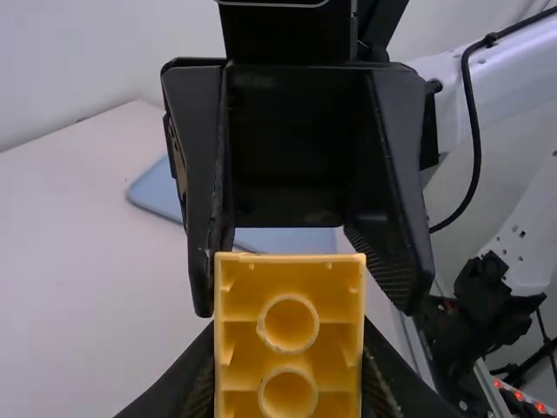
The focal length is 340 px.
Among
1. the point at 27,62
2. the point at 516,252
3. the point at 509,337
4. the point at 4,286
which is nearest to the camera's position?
the point at 4,286

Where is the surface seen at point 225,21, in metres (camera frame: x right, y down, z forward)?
(-0.023, -0.073, 0.128)

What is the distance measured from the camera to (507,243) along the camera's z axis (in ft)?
1.286

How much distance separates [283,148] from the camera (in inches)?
5.43

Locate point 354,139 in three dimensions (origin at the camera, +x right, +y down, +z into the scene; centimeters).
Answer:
(2.7, -2.9, 13.4)

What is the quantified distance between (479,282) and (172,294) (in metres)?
0.385

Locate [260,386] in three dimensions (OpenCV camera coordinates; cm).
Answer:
(-0.5, 3.6, 7.0)

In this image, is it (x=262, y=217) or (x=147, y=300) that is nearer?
(x=262, y=217)

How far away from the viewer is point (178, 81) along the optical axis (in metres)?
0.107

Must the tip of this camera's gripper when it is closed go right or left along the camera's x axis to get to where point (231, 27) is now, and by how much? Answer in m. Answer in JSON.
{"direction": "left", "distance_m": 0.022}

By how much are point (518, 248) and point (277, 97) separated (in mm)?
378

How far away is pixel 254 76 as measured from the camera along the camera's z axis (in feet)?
0.403

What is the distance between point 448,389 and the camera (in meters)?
0.444

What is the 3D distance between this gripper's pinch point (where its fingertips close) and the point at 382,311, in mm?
536

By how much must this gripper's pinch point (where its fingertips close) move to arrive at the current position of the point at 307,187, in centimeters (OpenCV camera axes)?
(0.9, -4.5, 5.2)

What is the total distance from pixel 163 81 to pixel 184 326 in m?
0.344

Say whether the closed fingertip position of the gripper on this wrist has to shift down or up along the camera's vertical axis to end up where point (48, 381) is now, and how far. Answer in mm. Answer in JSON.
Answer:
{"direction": "down", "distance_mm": 111}

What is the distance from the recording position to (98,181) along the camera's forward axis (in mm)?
546

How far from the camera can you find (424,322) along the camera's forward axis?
53.5 centimetres

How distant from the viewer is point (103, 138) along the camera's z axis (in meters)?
0.658

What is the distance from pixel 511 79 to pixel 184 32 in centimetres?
80.0

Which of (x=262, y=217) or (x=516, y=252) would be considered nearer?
(x=262, y=217)

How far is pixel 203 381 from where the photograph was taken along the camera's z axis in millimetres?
65

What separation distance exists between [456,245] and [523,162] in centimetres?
28.9

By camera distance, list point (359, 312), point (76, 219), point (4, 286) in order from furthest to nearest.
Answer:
point (76, 219), point (4, 286), point (359, 312)

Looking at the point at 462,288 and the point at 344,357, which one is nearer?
the point at 344,357

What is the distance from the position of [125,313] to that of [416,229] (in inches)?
14.83
